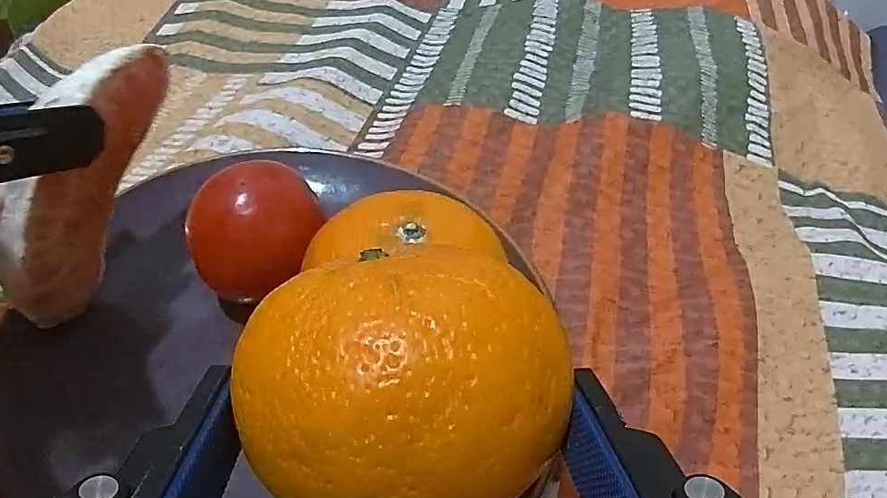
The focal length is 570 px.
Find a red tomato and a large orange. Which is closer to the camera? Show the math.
Red tomato: at (253, 218), depth ≈ 17.5 cm
Large orange: at (400, 394), depth ≈ 8.4 cm
Comparison: 8.4 < 17.5
Answer: large orange
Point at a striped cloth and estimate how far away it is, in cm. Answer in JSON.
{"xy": [653, 103], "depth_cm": 25.6}
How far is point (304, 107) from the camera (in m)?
0.28
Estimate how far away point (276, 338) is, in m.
0.10
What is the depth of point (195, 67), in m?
0.33
